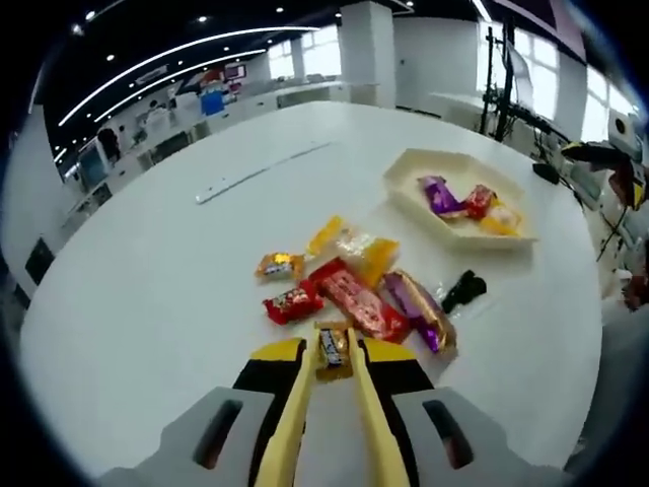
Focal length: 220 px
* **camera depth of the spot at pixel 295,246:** 210 mm.
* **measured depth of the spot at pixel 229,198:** 293 mm.
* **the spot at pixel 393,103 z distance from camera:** 3593 mm.
